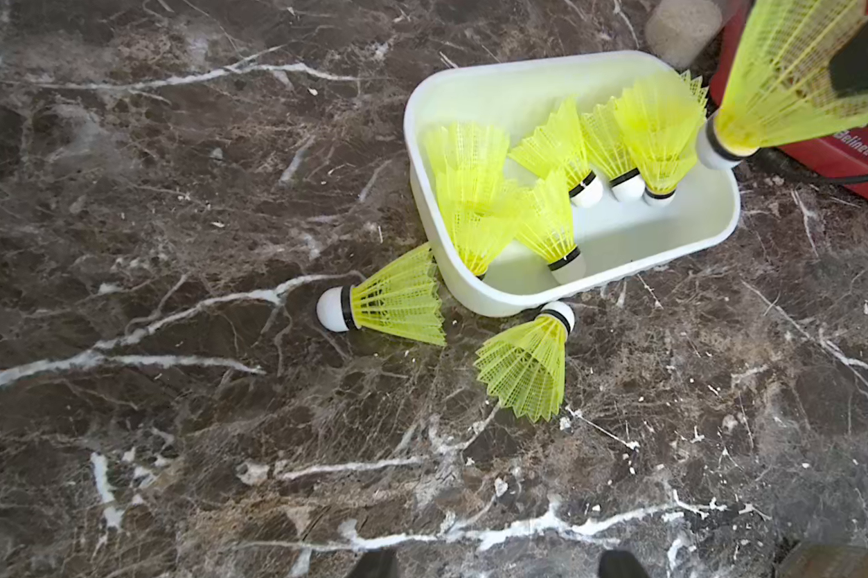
A mislabeled point sits on the marble although it was supposed to mark the shuttlecock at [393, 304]. Is the mistake an offset to the right or left?
1) left
2) right
Answer: 1
If the photo is revealed on screen with an upward wipe, which of the shuttlecock or the marble shows up first?
1) the shuttlecock
2) the marble
Answer: 1
